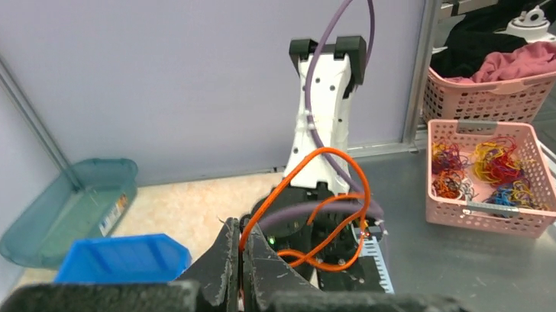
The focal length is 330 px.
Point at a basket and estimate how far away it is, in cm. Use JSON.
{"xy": [477, 215], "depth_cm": 63.5}
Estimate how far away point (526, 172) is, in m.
0.70
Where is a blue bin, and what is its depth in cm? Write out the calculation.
Pixel: (144, 258)
Edge pixels: (64, 260), (190, 257)
Apparent size = sqrt((190 - 64)^2 + (260 - 257)^2) = 126 px
Real size: about 25.0 cm
Depth = focal length * real size / apparent size = 330 * 25.0 / 126 = 65.5 cm
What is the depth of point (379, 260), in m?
0.66
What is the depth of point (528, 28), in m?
1.06
